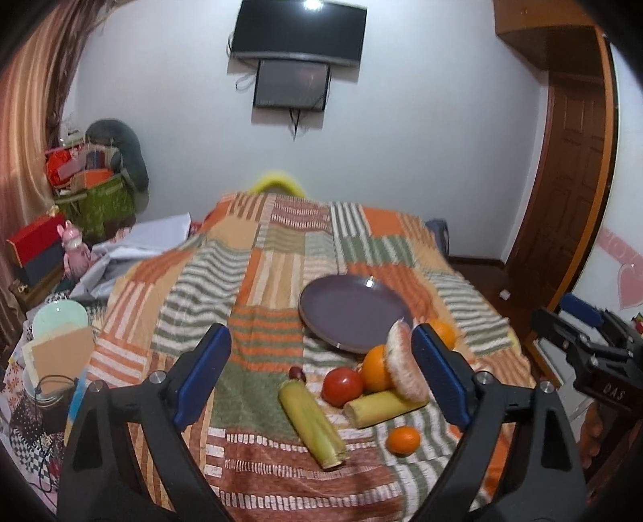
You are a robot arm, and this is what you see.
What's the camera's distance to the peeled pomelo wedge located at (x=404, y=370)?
24.0 centimeters

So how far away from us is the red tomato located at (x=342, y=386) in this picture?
25.1 centimeters

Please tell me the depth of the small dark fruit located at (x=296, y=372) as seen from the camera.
27.9 centimeters

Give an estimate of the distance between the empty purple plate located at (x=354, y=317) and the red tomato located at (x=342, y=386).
15.4 centimeters

